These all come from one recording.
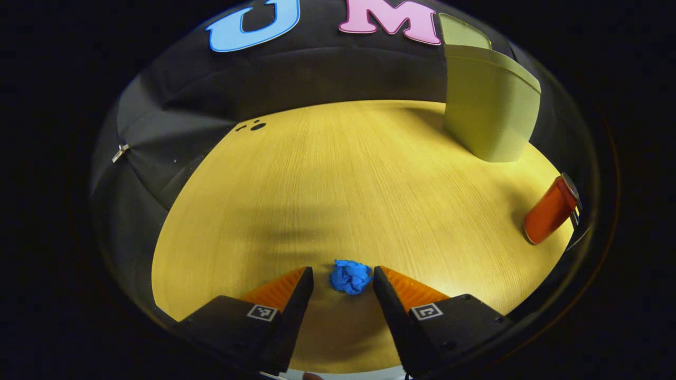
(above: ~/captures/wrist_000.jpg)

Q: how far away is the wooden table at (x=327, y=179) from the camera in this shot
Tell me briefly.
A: Somewhere near 25.1cm.
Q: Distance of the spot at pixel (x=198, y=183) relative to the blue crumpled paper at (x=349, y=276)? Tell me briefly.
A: Roughly 37.7cm in a straight line.
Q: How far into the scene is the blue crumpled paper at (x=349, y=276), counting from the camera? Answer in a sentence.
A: The blue crumpled paper at (x=349, y=276) sits about 13.6cm away.
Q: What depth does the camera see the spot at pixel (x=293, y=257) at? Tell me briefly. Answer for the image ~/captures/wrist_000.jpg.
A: 17.0cm from the camera.
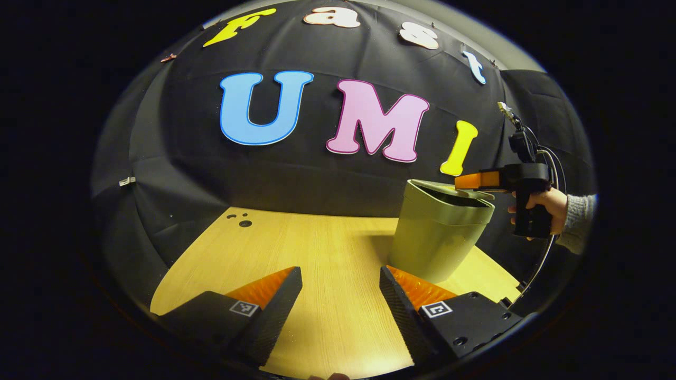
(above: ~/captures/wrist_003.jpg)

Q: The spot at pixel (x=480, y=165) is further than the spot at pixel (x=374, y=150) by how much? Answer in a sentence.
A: The gap is 8.6cm.
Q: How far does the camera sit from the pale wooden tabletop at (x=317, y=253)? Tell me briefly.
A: Somewhere near 49.5cm.
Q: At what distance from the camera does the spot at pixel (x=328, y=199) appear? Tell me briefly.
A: Close to 66.3cm.
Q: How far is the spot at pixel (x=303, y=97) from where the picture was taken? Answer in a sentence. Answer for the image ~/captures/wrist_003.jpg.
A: I'd estimate 44.5cm.
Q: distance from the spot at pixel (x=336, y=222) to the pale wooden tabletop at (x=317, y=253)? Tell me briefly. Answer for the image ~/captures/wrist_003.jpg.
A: Roughly 22.4cm.
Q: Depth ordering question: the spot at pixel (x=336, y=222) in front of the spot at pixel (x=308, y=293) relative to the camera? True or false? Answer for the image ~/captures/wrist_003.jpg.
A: False.
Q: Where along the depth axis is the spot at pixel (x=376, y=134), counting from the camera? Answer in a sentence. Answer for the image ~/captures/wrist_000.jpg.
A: It's about 33.4cm away.
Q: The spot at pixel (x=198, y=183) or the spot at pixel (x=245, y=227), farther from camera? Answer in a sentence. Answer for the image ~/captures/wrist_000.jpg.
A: The farther one is the spot at pixel (x=198, y=183).
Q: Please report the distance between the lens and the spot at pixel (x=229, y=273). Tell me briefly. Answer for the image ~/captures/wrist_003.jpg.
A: About 34.2cm.
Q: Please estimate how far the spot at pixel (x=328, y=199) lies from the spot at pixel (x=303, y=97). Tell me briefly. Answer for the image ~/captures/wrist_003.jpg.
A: ~43.6cm
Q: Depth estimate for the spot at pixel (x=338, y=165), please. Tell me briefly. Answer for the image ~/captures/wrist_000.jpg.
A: Approximately 27.1cm.
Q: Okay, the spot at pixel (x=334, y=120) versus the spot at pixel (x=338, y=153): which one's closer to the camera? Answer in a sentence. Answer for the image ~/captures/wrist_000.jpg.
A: The spot at pixel (x=338, y=153) sits closer.
